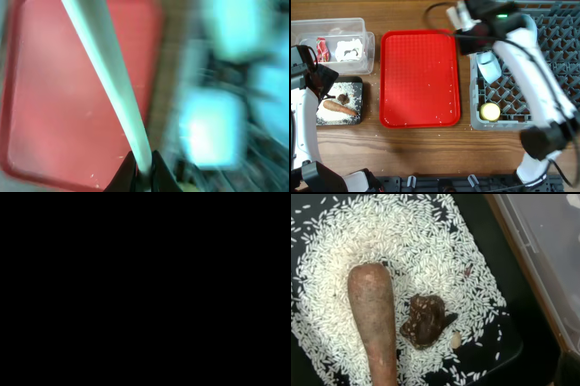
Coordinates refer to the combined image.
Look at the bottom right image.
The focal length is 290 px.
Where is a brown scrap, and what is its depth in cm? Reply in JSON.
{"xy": [426, 320], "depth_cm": 22.5}
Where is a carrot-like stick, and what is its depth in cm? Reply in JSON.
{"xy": [375, 327], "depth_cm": 21.0}
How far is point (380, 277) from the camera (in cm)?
20.6
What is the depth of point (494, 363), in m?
0.250
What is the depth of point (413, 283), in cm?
24.0
